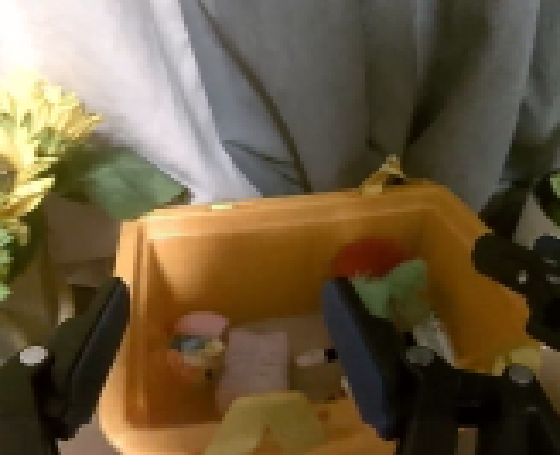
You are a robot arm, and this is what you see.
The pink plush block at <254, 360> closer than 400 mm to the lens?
yes
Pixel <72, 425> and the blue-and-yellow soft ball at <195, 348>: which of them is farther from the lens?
It would be the blue-and-yellow soft ball at <195, 348>.
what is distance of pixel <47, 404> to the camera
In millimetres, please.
Depth: 61 mm.
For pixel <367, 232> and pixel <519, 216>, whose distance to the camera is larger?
Pixel <519, 216> is further.
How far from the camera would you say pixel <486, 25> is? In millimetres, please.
Maybe 234 mm.
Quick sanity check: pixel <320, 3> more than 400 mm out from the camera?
no
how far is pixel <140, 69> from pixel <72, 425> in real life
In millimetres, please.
roughly 254 mm
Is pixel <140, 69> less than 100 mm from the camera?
no
